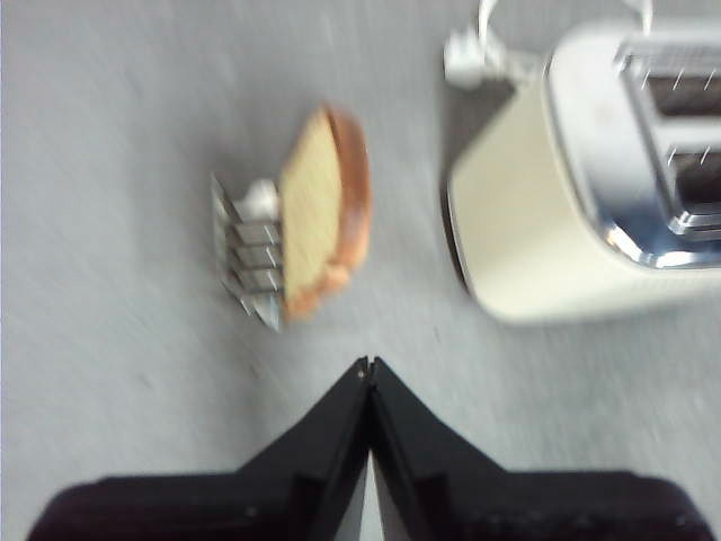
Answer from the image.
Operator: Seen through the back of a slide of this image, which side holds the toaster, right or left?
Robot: Left.
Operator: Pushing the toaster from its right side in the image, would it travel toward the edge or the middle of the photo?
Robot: The middle.
